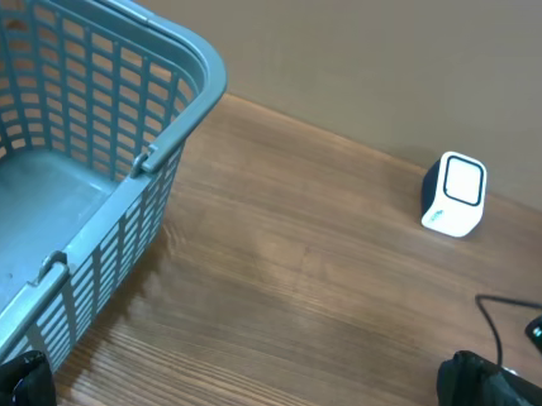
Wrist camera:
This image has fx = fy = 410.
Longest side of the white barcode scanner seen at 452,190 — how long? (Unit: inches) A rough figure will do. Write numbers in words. six inches
